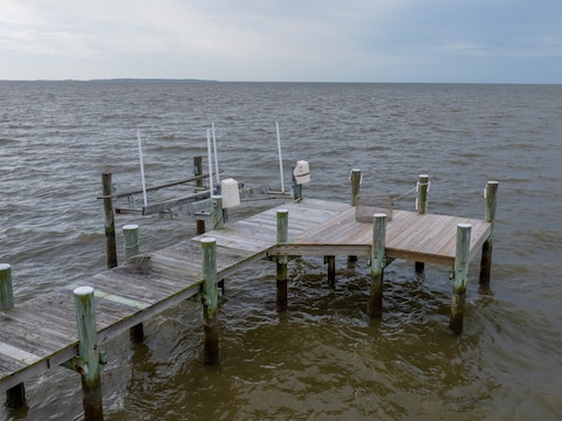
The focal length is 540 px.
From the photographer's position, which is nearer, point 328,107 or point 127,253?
point 127,253

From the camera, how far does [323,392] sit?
9.01 metres

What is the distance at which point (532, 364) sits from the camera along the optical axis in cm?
986

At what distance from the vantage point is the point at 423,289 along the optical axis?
42.5ft

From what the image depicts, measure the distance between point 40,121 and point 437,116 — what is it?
4166 cm

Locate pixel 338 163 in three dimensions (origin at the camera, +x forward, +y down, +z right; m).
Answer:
(30.66, -2.68, 3.29)

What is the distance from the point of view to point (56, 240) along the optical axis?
17.1 m

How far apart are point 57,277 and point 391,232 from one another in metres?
8.57

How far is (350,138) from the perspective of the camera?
40.6 m

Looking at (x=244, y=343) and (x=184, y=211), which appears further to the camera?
(x=184, y=211)

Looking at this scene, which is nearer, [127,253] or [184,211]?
[127,253]

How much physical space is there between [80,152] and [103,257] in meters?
20.0

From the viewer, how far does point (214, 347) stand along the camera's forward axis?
379 inches

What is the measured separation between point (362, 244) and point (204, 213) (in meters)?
3.89

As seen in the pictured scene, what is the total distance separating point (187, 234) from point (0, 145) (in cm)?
2444

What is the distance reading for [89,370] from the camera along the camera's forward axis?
740 centimetres

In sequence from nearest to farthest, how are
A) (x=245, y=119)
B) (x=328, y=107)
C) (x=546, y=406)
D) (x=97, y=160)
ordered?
(x=546, y=406)
(x=97, y=160)
(x=245, y=119)
(x=328, y=107)

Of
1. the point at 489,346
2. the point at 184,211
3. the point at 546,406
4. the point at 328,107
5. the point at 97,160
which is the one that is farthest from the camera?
the point at 328,107

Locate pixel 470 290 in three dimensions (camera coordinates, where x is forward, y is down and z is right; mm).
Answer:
(12929, 1936, 4565)

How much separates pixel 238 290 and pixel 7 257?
7.03 m

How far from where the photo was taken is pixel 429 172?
2758 cm

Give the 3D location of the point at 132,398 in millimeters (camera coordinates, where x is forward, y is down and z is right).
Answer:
(9030, 3072, -2415)

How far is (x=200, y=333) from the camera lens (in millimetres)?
10976
